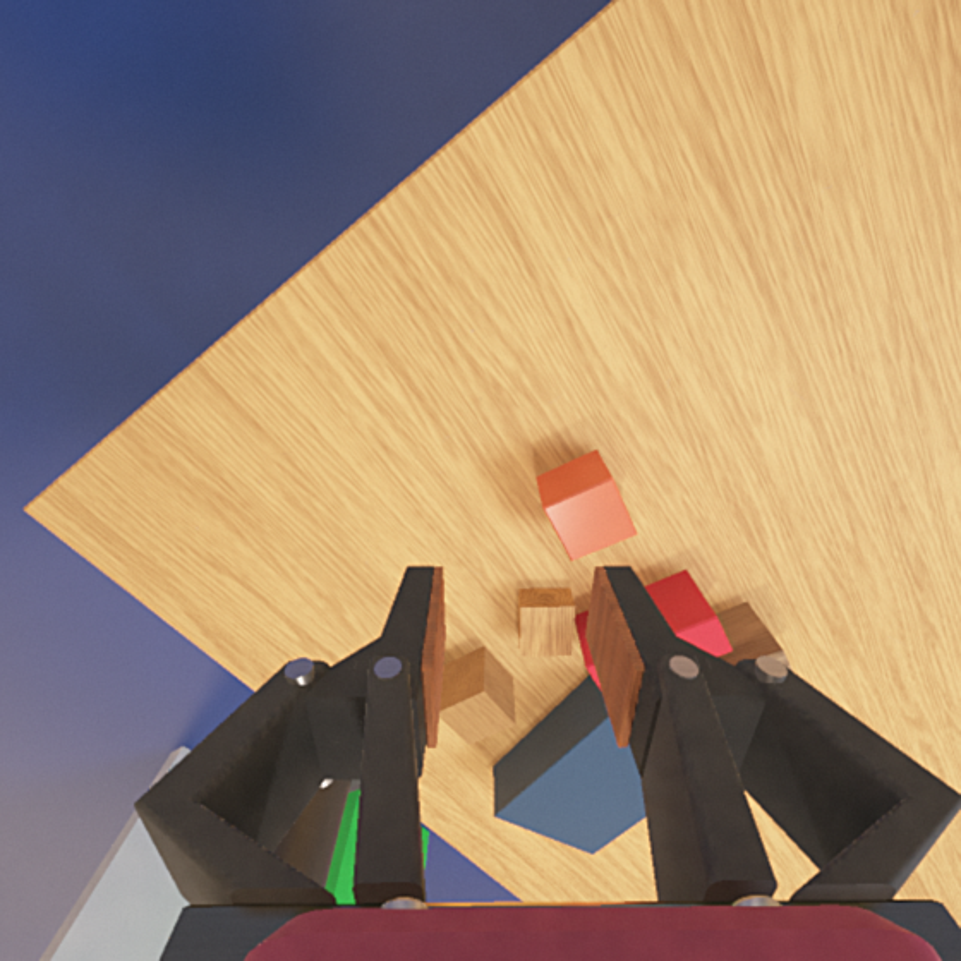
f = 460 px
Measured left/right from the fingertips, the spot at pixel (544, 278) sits 2.9 cm right.
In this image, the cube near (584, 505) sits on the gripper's right.
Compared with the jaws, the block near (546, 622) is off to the right.
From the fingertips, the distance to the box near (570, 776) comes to 35.4 cm.
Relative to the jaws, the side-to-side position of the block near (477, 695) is 1.0 cm left.
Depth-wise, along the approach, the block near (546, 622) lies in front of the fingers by 17.5 cm.
